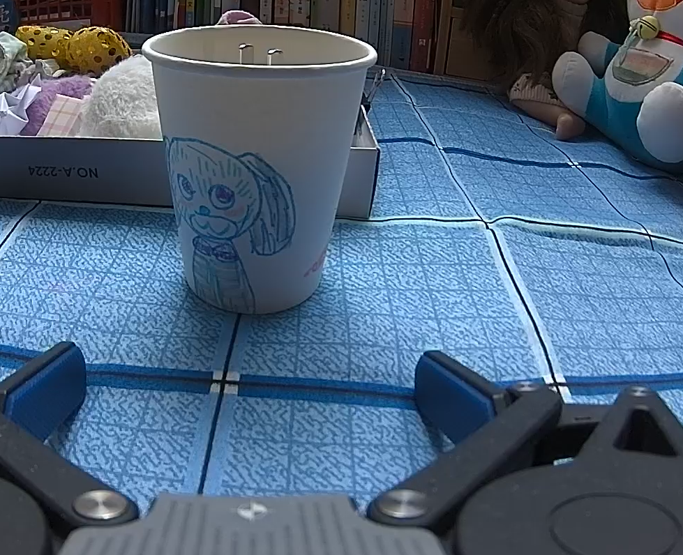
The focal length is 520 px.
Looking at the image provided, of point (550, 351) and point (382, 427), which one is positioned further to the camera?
point (550, 351)

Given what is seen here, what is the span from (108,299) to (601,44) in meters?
0.493

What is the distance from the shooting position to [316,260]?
183 mm

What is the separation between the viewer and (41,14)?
480 mm

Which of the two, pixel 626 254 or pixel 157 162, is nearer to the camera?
pixel 157 162

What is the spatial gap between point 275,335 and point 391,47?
509 millimetres

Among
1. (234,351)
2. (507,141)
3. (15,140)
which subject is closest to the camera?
(234,351)

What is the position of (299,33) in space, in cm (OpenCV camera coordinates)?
(-1.4, -9.0, 17.9)

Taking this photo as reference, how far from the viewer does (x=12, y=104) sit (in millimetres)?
245

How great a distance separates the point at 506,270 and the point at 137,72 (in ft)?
0.663

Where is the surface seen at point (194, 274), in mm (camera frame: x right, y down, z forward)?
(-52, -1, 180)

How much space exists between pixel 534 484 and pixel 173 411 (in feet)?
0.350

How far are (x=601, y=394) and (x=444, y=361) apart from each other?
73mm

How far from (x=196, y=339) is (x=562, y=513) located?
133 millimetres

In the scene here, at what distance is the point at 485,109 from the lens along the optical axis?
1.485 ft

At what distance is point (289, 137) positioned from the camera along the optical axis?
0.468 ft

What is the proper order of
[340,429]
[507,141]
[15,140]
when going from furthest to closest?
[507,141], [15,140], [340,429]

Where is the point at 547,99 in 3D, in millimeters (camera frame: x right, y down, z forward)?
(201, -162, 447)

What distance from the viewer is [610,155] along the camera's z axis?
0.388m

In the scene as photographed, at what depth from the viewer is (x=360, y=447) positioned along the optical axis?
13.9cm

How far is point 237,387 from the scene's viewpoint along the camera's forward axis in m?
0.151

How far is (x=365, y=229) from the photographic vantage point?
235mm

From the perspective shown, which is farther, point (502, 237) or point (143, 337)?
point (502, 237)
